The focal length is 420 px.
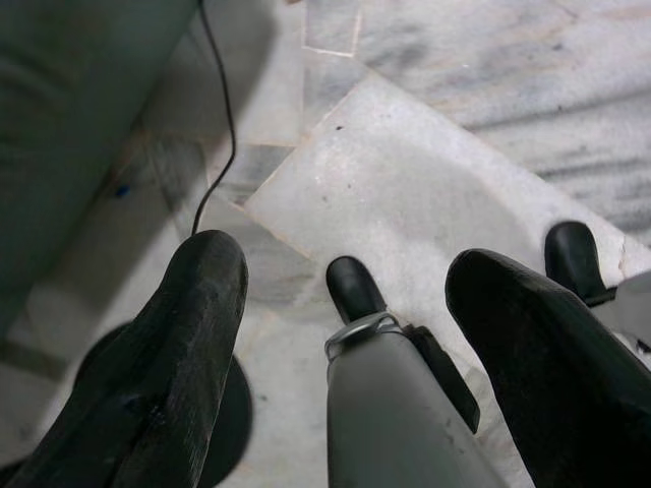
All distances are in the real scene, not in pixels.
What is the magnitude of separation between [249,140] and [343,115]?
14.6cm

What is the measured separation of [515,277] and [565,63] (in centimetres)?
66.2

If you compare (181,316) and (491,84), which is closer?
(181,316)

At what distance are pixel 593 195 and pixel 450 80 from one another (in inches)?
10.70

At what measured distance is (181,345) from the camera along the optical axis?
6.2 cm

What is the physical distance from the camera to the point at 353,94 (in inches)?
24.29

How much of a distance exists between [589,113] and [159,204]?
659 mm

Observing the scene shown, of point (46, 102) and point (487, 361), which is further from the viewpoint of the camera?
point (46, 102)

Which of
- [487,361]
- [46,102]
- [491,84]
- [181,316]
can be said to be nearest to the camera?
[181,316]

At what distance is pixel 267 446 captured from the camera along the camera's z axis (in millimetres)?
652

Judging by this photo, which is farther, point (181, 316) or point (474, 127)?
point (474, 127)

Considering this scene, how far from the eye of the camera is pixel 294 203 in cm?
63.0

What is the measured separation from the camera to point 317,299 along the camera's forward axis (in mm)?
637

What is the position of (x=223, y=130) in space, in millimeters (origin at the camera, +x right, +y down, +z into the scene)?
(-160, -172, 626)

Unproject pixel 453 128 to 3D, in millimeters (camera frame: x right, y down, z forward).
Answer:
(184, -172, 614)

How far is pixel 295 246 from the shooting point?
634 millimetres

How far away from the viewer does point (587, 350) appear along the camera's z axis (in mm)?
61

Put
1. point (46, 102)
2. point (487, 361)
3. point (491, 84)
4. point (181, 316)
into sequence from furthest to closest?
point (491, 84) > point (46, 102) > point (487, 361) > point (181, 316)

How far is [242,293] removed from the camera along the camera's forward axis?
9.9 centimetres

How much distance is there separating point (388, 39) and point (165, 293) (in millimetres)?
632

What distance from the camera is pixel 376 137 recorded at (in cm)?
62.0

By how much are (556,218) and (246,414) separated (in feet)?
1.830

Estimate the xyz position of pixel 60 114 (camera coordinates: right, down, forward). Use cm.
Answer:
(-23.0, -11.2, 35.2)
